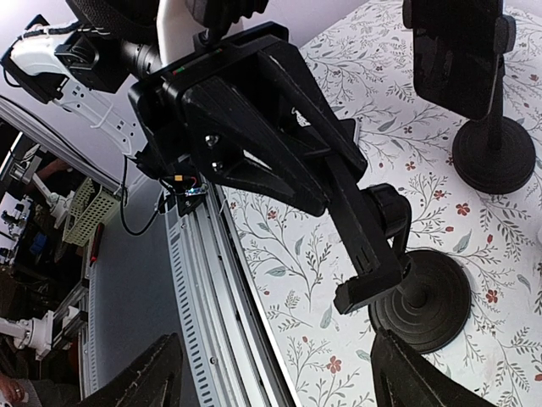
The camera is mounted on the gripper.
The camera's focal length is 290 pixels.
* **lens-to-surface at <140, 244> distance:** 0.63 m
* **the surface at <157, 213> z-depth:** 0.64 m
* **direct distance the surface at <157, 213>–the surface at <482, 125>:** 0.65 m
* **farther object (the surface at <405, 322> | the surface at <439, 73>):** the surface at <405, 322>
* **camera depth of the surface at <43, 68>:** 0.26 m
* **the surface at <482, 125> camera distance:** 0.29 m
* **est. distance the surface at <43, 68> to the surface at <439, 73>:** 0.43 m
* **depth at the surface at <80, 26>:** 0.21 m
